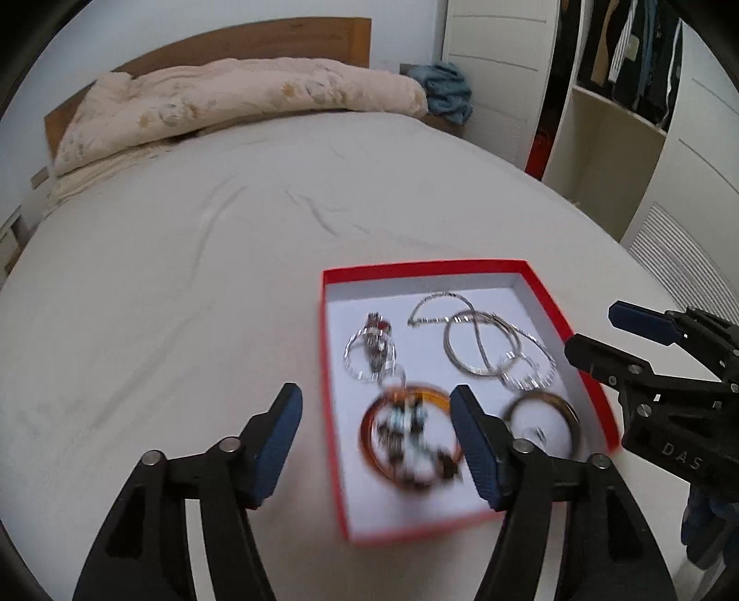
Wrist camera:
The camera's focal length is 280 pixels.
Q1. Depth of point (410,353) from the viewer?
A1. 23.5 centimetres

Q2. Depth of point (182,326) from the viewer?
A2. 24.1 centimetres

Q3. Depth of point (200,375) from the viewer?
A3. 21.1 centimetres

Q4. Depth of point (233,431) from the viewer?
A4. 18.5 centimetres

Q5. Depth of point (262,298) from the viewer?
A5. 27.1 centimetres

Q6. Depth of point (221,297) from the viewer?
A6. 26.9 centimetres

